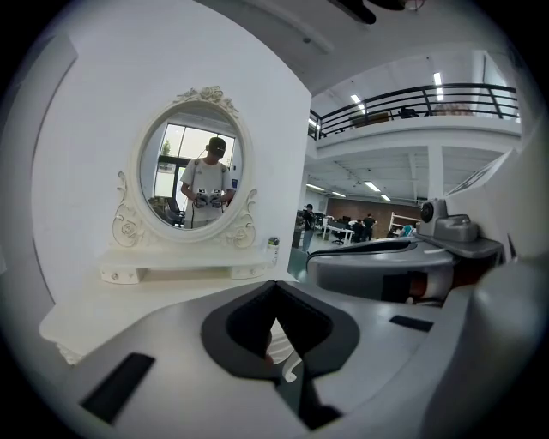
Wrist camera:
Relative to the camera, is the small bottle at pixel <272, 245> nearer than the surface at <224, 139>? no
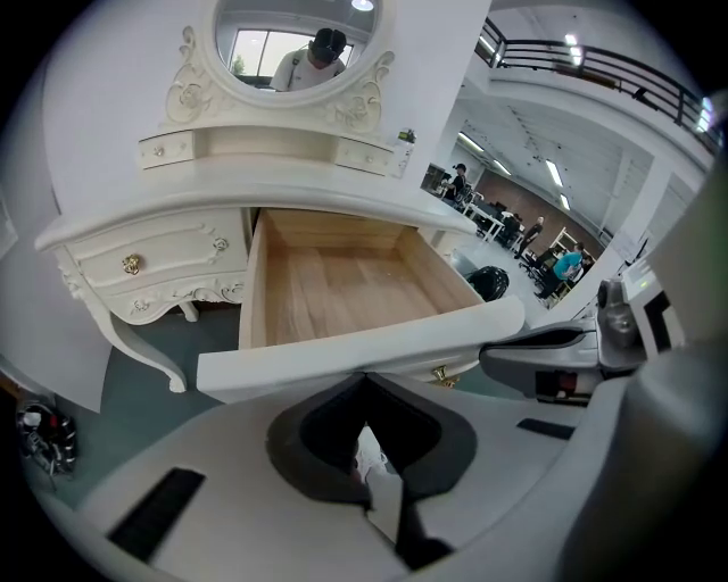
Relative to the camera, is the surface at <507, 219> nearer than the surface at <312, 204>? no
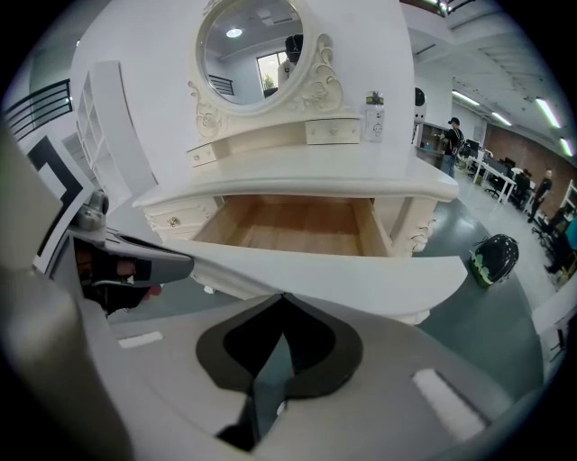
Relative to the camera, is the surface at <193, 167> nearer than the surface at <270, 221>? no
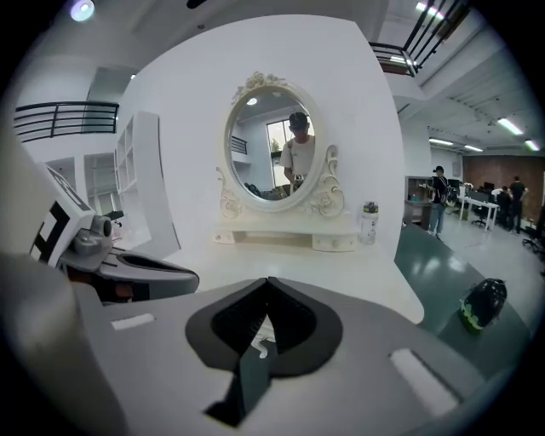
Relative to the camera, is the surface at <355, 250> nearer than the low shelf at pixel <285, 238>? yes
